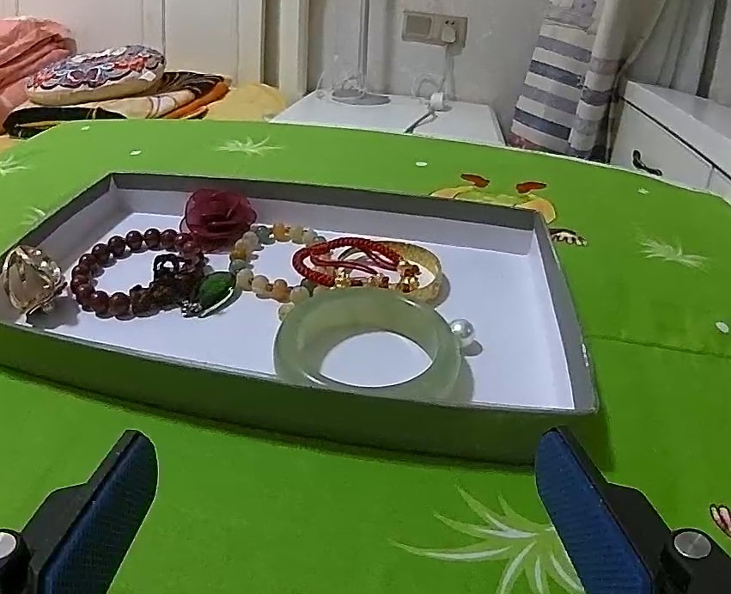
distance from the amber clip at [33, 276] to the green pendant at [216, 293]? Use centimeters. No need to be exact.
approx. 10 cm
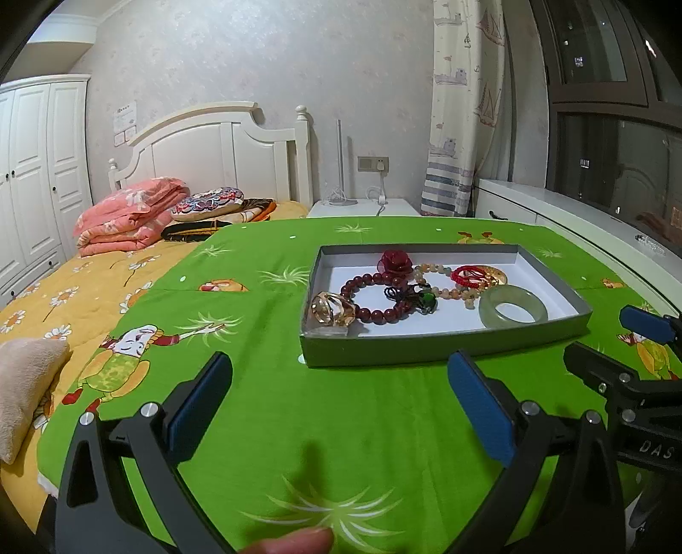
distance from the shallow grey box at [443, 347] to the amber clip at [333, 309]? Use centimeters. No need to be exact.
approx. 10 cm
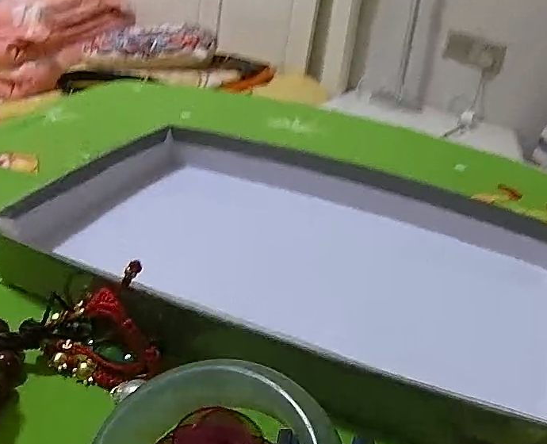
distance from the surface at [27, 177] to the surface at [63, 86]? Use centimeters. No need to be exact.
approx. 110 cm
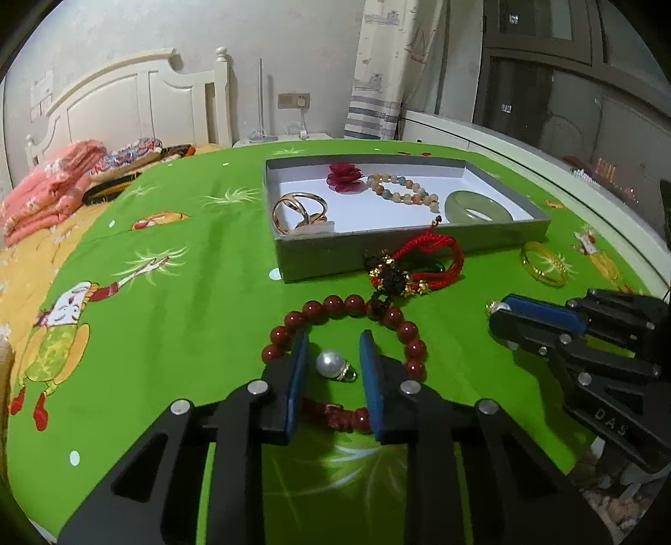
distance from the surface at [455, 270] to the surface at [272, 437]? Use centimeters. No need to be exact.
approx. 15 cm
